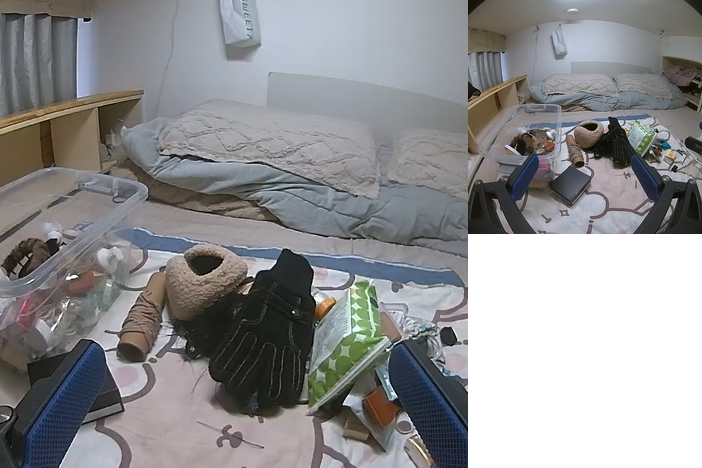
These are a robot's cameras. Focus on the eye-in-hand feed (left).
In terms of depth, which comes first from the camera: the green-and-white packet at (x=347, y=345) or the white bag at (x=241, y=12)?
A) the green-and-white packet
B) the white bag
A)
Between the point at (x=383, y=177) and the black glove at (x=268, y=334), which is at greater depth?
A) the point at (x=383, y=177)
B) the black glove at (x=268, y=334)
A)
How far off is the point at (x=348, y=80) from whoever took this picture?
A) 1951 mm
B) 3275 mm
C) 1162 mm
C)
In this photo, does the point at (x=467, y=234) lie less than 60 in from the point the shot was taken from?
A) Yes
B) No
A)
